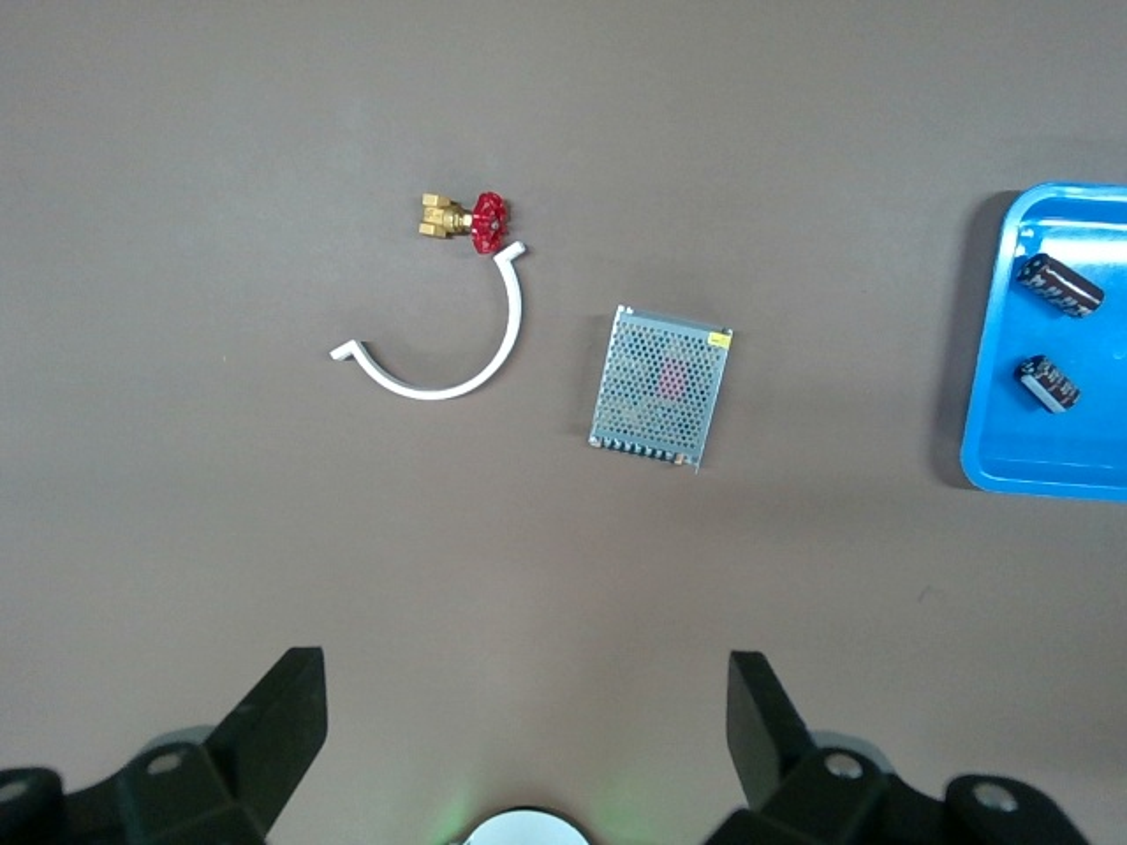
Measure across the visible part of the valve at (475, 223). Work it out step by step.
Real size ≈ 7.4 cm
Opposite edges: (421, 223), (506, 223)
Apparent size = 506 − 421 = 85 px
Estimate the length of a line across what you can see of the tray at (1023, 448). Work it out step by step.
Real size ≈ 26.3 cm
Opposite edges: (1044, 185), (1044, 495)
Apparent size = 495 − 185 = 310 px
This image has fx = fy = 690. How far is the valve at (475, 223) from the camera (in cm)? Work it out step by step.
Distance = focal length × real size ÷ apparent size = 690 × 7.4 ÷ 85 = 60.1 cm
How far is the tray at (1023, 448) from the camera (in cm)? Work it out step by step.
Distance = focal length × real size ÷ apparent size = 690 × 26.3 ÷ 310 = 58.5 cm
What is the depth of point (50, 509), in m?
0.68
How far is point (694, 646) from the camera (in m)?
0.67
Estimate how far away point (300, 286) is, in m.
0.62
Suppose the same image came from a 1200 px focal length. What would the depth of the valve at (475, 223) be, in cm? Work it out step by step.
Distance = focal length × real size ÷ apparent size = 1200 × 7.4 ÷ 85 = 104.5 cm
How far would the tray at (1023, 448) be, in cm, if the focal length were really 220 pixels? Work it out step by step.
Distance = focal length × real size ÷ apparent size = 220 × 26.3 ÷ 310 = 18.7 cm
